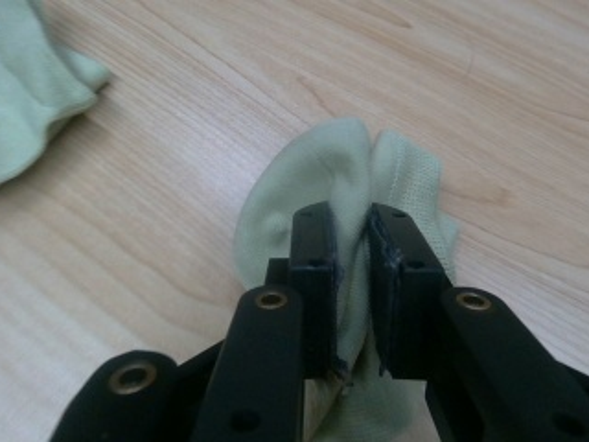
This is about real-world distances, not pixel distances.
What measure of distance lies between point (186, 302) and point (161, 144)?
0.064 m

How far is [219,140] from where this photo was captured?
6.27 inches

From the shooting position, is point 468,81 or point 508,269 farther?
point 468,81

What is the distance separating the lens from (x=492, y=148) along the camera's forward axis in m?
0.161

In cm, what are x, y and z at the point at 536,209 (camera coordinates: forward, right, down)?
(15.1, 9.4, -0.5)

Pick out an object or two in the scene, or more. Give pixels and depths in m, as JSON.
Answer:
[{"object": "pale green sock", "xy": [339, 181], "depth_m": 0.093}]

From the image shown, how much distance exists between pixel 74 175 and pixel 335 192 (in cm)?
11.0

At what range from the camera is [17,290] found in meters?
0.134

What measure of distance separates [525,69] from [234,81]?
5.23 inches

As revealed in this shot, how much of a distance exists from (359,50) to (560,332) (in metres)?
0.139

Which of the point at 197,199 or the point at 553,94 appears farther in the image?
the point at 553,94

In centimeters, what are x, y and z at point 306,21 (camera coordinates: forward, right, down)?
(18.8, 0.6, -9.4)

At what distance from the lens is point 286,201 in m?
0.102

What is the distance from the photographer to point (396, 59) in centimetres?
18.0

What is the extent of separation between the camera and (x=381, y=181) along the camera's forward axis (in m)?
0.097

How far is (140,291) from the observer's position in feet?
0.441

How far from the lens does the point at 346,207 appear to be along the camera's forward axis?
0.089 m
